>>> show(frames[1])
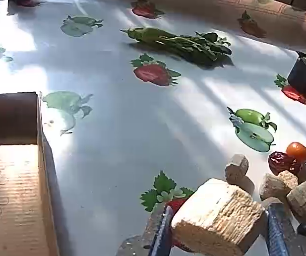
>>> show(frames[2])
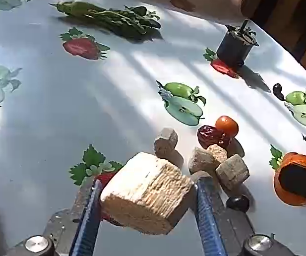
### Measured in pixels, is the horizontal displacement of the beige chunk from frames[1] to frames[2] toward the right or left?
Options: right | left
left

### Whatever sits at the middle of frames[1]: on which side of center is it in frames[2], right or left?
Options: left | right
left

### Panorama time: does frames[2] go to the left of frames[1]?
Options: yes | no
no

